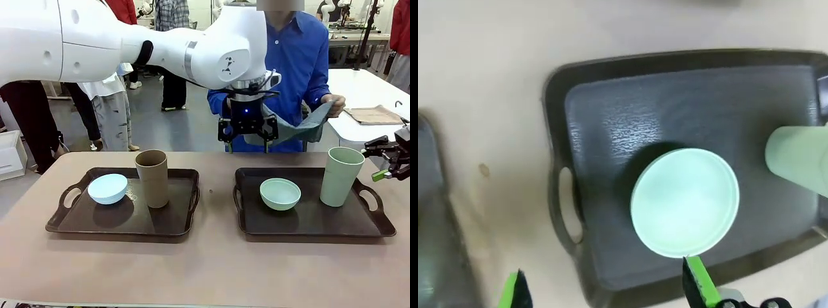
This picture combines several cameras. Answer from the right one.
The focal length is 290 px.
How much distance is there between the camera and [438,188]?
0.282 metres

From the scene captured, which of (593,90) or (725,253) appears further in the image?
(725,253)

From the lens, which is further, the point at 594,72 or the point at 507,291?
the point at 594,72

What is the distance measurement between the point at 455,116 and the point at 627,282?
0.926ft

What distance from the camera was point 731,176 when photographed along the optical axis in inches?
11.10

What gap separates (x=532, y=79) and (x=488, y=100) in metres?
0.054

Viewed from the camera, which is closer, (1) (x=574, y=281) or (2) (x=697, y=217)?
(2) (x=697, y=217)

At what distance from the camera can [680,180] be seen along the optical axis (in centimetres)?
28.7

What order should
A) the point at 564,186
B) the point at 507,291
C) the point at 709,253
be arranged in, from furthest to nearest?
the point at 709,253, the point at 564,186, the point at 507,291

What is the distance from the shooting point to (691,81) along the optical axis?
31.7 centimetres

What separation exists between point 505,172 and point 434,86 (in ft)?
0.427

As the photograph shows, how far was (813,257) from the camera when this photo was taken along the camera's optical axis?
0.398m

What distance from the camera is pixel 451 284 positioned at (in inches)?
11.72

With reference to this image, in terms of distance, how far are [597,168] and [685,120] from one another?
112 millimetres

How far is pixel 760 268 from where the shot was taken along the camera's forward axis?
34.0 cm

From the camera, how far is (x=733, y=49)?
0.295m

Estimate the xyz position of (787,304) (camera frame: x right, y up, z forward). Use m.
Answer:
(0.061, -0.055, 0.084)

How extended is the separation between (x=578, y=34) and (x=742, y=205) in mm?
285

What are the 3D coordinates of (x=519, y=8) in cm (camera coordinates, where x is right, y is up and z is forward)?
(-11.3, 15.9, 27.8)

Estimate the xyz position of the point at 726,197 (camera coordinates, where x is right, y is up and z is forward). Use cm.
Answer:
(11.0, -4.5, 28.9)

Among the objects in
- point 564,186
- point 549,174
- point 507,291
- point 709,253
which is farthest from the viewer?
point 709,253

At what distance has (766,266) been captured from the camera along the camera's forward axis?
34.2 centimetres

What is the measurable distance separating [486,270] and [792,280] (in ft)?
1.533
